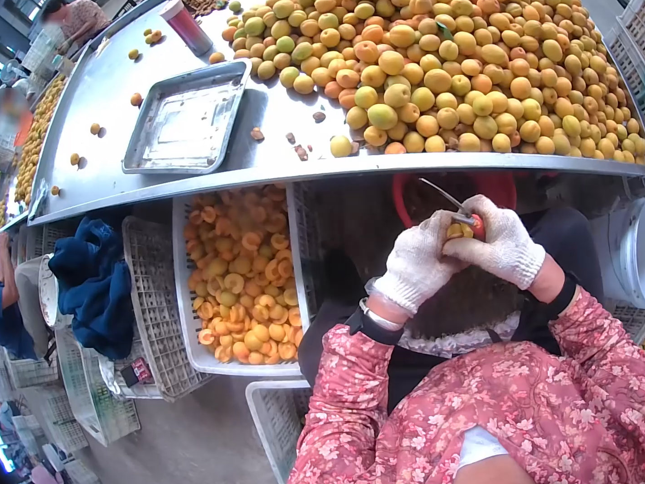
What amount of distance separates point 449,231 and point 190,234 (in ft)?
2.18

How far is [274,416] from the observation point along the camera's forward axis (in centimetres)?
63.2

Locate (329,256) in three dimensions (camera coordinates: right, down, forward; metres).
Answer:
(0.021, 0.042, 0.828)

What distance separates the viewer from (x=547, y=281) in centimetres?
24.1

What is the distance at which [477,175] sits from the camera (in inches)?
25.86

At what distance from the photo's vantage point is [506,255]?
0.845 feet

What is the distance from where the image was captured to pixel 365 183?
0.85 meters

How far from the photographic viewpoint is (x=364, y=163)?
0.41 m

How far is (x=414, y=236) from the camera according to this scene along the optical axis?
0.30 m

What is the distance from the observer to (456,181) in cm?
69.6

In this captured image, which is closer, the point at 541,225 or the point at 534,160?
the point at 534,160

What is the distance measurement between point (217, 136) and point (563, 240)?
673mm

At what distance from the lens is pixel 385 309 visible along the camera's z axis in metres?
0.32

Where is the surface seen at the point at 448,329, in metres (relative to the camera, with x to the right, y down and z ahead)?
(0.374, 0.270, 0.745)

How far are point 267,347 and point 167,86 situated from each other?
696 mm

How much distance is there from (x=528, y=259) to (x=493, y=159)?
191 mm

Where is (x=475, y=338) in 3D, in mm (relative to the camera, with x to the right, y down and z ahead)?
(350, 231, 549)

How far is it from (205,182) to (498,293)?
2.759 feet

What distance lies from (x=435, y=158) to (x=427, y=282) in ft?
0.67
